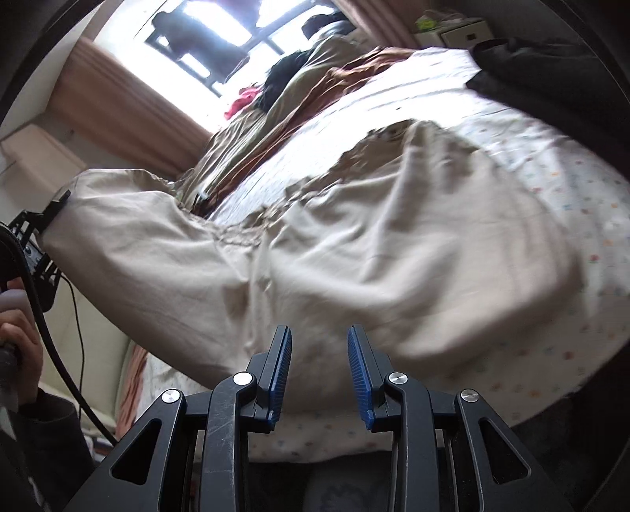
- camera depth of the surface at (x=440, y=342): 13.8 centimeters.
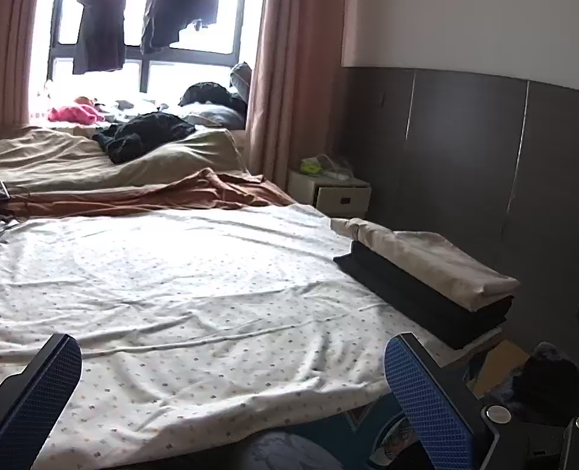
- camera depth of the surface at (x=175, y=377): 45.9 centimeters.
